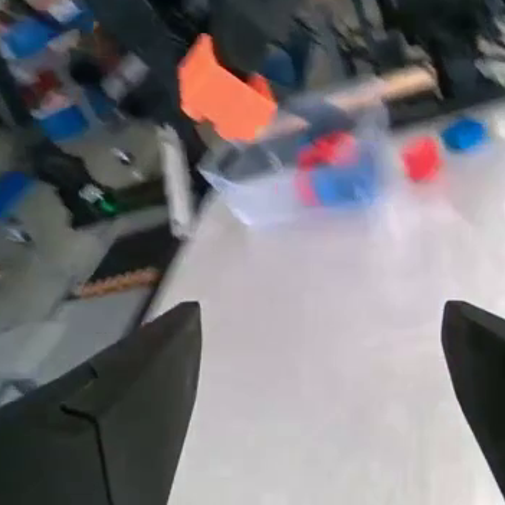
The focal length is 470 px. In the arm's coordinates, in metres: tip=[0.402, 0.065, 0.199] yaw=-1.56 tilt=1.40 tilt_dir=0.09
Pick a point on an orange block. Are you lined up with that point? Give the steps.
Orange block: pixel (225, 87)
Spot straight below the gripper: below the picture
Error right in the picture ≈ -0.016 m
Error up in the picture ≈ 0.105 m
Picture right, in the arm's axes = (cos(yaw), sin(yaw)) = (cos(-1.56), sin(-1.56)) = (0.011, -1.000)
Picture up, in the arm's axes = (-sin(yaw), cos(yaw)) = (1.000, 0.011)
Move = error right × picture right + error up × picture up = -0.016 × (0.011, -1.000) + 0.105 × (1.000, 0.011) = (0.105, 0.017) m
Goal = tip + move = (0.402, 0.065) + (0.105, 0.017) = (0.507, 0.082) m
Length of the move = √(0.105² + 0.017²) = 0.106 m
Lined up (within 0.02 m)? 0.106 ≥ 0.02, so no
